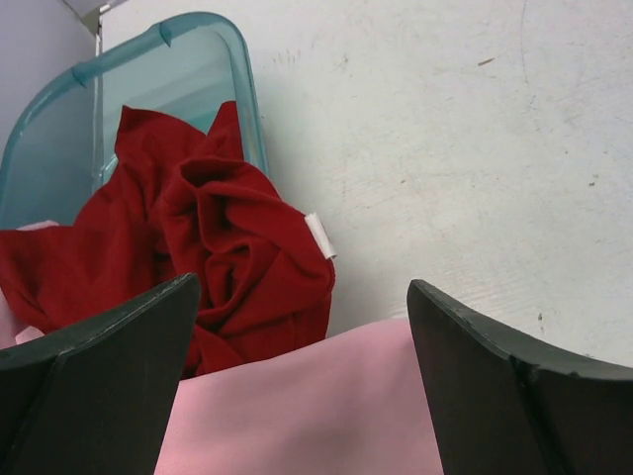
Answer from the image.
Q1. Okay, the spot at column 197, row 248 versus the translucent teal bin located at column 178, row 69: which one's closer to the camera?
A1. spot at column 197, row 248

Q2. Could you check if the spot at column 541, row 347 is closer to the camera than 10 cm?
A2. Yes

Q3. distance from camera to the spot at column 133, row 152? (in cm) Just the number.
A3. 37.6

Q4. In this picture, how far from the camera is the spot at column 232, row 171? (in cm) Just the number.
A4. 23.3

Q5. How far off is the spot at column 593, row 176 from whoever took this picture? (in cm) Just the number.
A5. 25.5

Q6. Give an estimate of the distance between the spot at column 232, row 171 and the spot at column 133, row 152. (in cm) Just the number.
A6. 19.8

